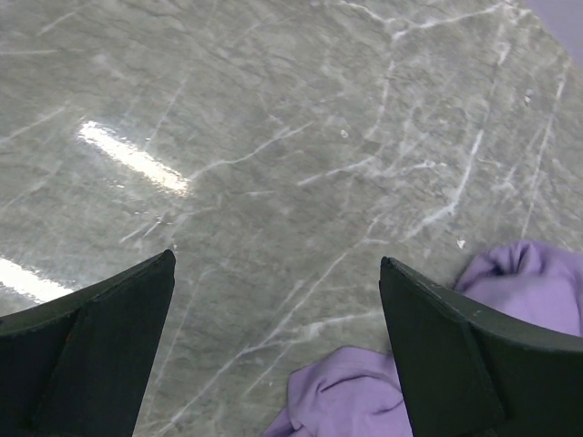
Operator: At what distance from the camera does the purple cloth at (347, 395) appear, in cm? Format: JSON
Robot: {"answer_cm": 32.0}
Operator: Which direction, left or right, aligns the end effector with the purple cloth at (347, 395)? Format: JSON
Robot: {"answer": "right"}
